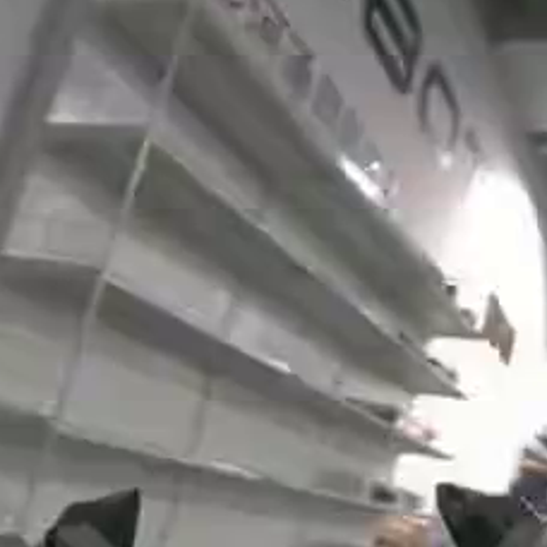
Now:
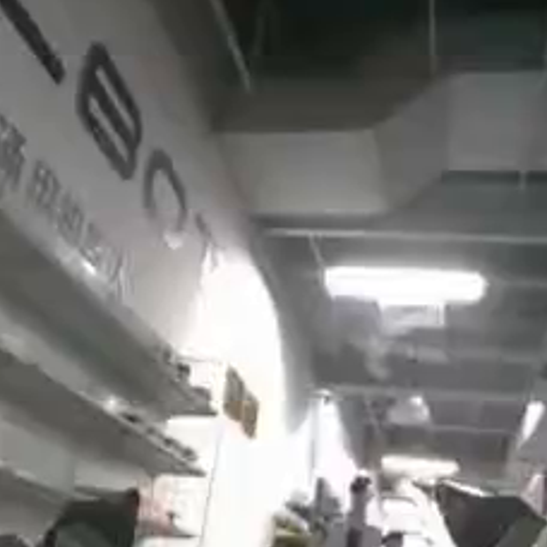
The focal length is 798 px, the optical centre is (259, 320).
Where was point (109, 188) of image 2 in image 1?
[386, 103]
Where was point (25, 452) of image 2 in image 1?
[301, 359]
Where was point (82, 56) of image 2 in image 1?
out of view
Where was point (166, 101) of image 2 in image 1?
[447, 12]
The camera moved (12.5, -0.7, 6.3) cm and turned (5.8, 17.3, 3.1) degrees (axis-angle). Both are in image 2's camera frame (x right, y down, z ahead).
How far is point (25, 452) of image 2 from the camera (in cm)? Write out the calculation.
Match in image 1: (301, 359)
Lens distortion: small
Corrected for the turn = (301, 359) rotated by (-5.8, -17.3, -3.1) degrees = (59, 448)
Parallax in x = 59 − 25 = 34 px
Pixels from centre = 59 − 259 = -200 px
Depth = (focal length × move right − pixels from centre × move ahead) / parallax = (798 × 12.5 − (-200) × 6.3) / 34 = (9975 − (-1260)) / 34 = 11235 / 34 = 330.4 cm
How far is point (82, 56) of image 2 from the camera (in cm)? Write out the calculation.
Match in image 1: out of view, so can't triangulate
Depth ≈ 363.3 cm
